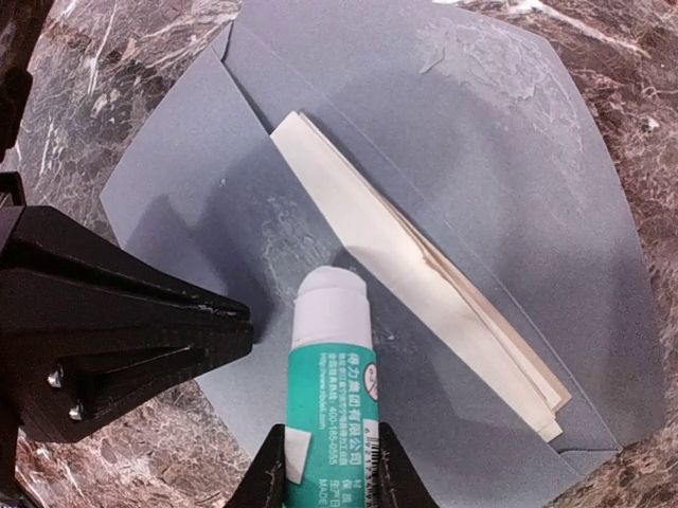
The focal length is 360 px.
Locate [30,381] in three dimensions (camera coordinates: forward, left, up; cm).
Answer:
(6.7, 7.6, -3.2)

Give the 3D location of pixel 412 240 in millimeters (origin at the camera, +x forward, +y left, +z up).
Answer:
(105, -24, 4)

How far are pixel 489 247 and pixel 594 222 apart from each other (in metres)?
0.034

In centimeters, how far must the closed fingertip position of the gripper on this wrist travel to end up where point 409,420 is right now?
2.6

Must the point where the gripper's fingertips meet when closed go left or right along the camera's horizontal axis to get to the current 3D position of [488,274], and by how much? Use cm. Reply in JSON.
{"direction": "right", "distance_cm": 4.5}

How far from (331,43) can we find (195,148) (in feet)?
0.223

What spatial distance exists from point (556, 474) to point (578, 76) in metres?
0.127

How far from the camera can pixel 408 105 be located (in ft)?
0.353

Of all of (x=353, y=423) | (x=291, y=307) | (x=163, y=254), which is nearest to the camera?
(x=353, y=423)

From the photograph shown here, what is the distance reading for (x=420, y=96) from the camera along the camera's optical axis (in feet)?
0.348

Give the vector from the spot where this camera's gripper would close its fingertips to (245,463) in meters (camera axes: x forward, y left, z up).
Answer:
(0.031, 0.034, -0.030)

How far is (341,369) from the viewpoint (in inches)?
3.17

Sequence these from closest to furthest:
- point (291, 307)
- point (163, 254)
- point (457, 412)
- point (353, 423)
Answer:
point (353, 423)
point (457, 412)
point (291, 307)
point (163, 254)

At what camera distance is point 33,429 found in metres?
0.078

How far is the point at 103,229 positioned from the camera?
0.524 ft

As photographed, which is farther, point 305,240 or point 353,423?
point 305,240

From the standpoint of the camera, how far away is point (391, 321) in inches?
4.18

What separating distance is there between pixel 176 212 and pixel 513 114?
13.0 centimetres

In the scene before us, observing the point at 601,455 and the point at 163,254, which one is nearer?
the point at 601,455

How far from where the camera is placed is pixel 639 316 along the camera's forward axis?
80 millimetres

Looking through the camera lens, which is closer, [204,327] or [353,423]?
[353,423]

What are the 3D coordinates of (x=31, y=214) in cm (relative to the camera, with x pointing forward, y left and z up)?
(8.1, 8.7, 1.2)

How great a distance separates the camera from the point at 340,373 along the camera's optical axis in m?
0.080

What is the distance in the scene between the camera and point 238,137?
0.426ft

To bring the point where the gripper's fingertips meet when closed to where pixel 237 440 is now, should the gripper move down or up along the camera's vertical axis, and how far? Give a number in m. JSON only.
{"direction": "down", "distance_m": 0.020}

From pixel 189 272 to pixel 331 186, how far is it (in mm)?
66

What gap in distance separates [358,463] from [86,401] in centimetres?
8.8
